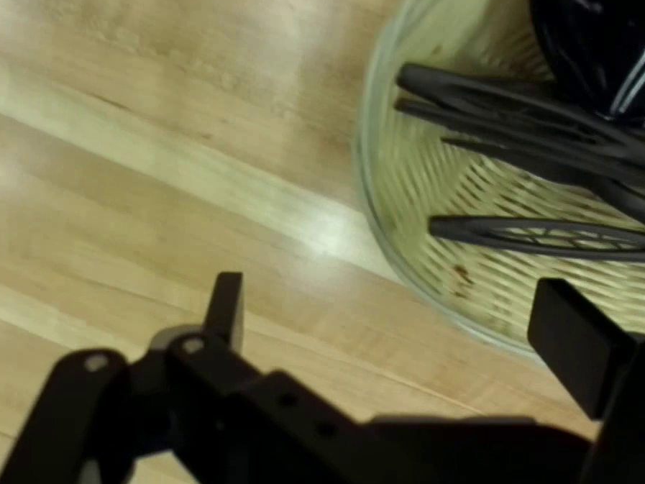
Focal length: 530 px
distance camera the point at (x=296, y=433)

8.1 centimeters

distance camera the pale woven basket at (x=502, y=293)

20.4 centimeters

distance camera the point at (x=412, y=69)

16.1 centimeters

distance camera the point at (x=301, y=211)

24.0 centimeters

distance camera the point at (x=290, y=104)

21.8 centimeters

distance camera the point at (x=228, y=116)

22.3 centimeters

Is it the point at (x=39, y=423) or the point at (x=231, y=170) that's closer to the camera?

The point at (x=39, y=423)

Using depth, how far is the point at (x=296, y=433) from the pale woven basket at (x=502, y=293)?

14.3 centimeters

